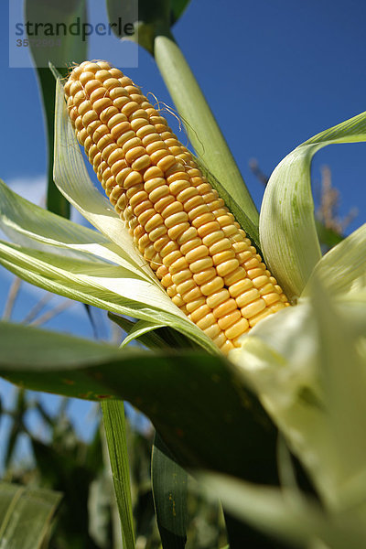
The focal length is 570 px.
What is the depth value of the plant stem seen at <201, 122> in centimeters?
about 34.5 cm

